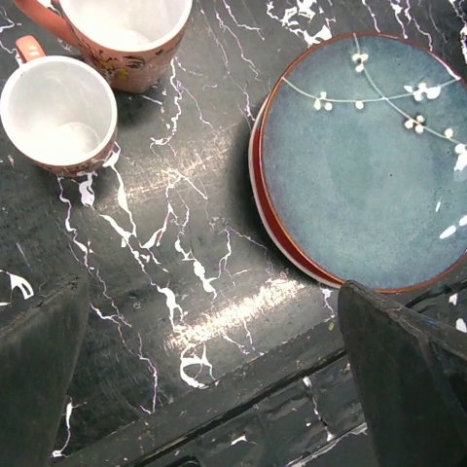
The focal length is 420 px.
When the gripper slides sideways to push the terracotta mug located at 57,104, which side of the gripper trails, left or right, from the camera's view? Right.
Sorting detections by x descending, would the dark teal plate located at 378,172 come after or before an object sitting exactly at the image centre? Before.
